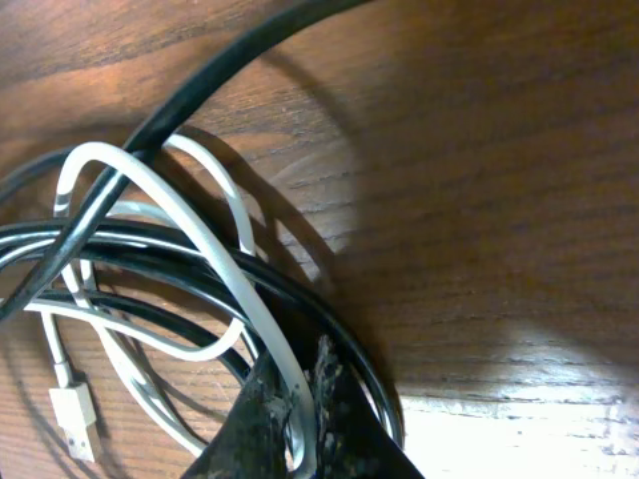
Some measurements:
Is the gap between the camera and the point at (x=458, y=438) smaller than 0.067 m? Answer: No.
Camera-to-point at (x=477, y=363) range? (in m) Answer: Around 0.087 m.
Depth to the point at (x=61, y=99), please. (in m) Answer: Around 0.106 m.
